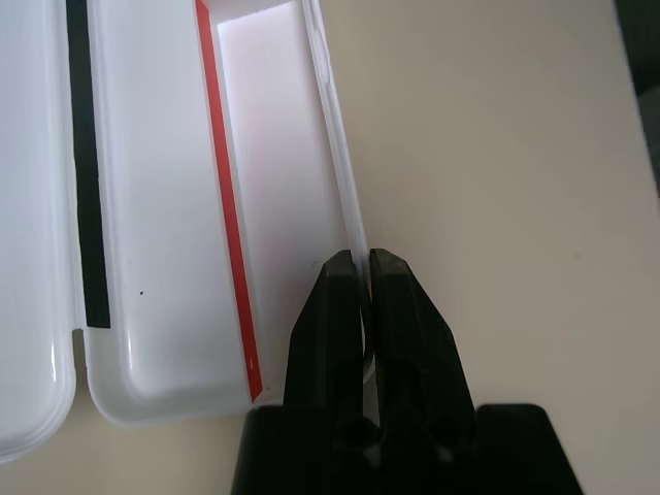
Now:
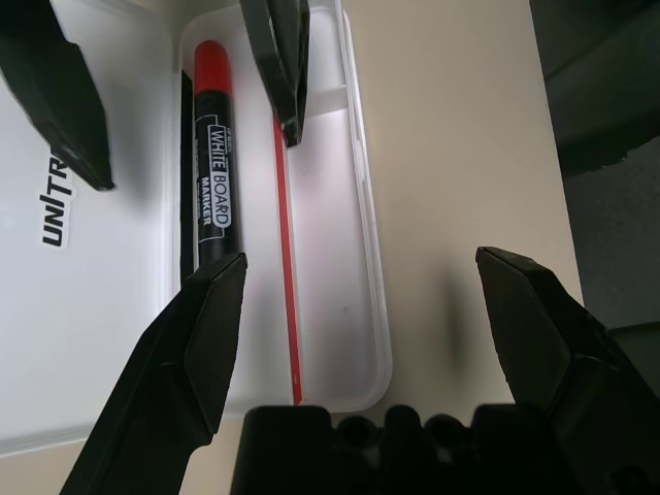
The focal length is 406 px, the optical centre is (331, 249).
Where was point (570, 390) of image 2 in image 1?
on the gripper
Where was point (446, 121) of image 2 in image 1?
[496, 40]
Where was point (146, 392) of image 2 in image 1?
on the gripper
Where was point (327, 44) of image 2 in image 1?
out of view
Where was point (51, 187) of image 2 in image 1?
out of view
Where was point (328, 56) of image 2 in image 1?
out of view
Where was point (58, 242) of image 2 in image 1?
out of view
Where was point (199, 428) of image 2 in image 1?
on the gripper
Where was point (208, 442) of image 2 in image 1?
on the gripper
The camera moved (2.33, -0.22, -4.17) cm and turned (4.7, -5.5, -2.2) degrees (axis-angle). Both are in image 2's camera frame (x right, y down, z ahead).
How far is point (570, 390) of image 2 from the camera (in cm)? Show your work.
In image 1: it moves with the camera, so can't triangulate
Depth ≈ 7.6 cm
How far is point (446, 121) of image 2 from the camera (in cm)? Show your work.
In image 1: (496, 40)
Lens distortion: small
With the camera's turn undone = (496, 40) rotated by (-4.7, 5.5, 2.2) degrees = (544, 79)
Shift in x = 544 - 446 = 98 px
Pixels from centre = 544 - 331 = 213 px
Depth = (focal length · move right - pixels from centre · move ahead) / shift = (406 · 2.33 - 213 · (-4.17)) / 98 = (945.98 - (-888.21)) / 98 = 1834.19 / 98 = 18.7 cm
